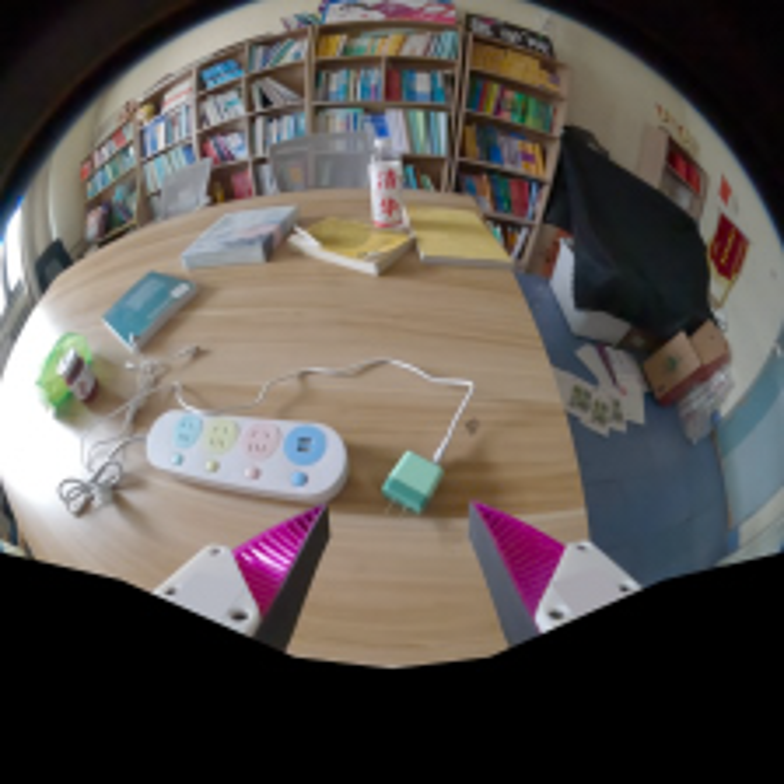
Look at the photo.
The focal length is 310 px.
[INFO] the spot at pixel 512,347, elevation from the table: 0.00m.
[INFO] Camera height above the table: 0.28m.
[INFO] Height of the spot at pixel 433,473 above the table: 0.03m.
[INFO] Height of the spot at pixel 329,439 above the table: 0.03m.
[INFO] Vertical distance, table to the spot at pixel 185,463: 0.03m.
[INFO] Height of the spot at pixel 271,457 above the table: 0.03m.
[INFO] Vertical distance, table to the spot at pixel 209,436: 0.03m.
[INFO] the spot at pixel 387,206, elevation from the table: 0.07m.
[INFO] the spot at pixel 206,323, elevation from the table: 0.00m.
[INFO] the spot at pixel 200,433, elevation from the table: 0.03m.
